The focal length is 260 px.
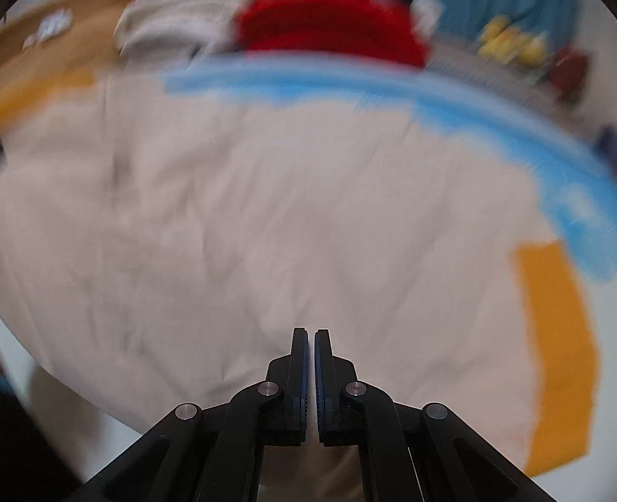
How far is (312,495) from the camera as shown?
0.10 meters

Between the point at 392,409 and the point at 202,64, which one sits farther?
the point at 202,64

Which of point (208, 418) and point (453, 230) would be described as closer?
point (208, 418)

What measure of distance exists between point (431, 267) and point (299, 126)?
0.880 feet

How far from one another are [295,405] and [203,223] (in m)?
0.20

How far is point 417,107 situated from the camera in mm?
493

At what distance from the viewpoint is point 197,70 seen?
610mm

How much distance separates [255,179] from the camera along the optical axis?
10.69 inches

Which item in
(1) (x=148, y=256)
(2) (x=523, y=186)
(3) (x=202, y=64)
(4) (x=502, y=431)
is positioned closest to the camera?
(4) (x=502, y=431)

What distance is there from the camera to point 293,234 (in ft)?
0.74

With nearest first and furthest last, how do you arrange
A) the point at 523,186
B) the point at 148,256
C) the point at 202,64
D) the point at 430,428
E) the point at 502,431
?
the point at 430,428, the point at 502,431, the point at 148,256, the point at 523,186, the point at 202,64

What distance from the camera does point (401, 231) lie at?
23.6 cm

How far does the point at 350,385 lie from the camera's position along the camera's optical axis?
0.08m

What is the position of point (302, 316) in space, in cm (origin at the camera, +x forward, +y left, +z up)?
(17.8, 0.4, -4.5)

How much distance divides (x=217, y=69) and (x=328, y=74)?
0.31 metres

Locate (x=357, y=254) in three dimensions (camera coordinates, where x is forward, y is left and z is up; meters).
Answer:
(0.214, -0.040, -0.003)

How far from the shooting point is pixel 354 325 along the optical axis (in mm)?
176

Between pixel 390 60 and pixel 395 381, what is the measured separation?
797 mm

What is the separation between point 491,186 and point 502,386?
0.949 feet

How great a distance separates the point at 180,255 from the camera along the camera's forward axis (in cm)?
21.0

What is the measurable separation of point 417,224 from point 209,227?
19.8 cm

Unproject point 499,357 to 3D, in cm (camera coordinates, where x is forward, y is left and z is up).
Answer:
(15.7, -15.3, -8.1)
